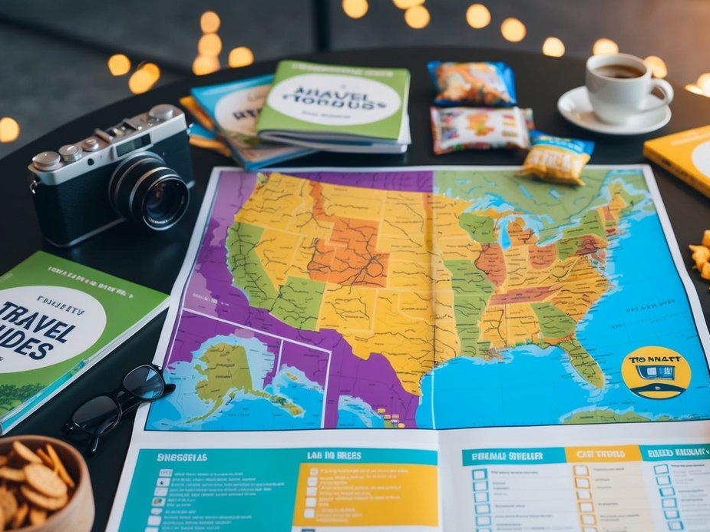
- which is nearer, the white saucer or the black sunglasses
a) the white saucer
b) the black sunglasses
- b
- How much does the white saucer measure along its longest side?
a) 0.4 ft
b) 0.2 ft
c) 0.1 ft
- a
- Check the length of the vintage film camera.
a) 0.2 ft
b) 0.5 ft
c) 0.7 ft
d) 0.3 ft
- b
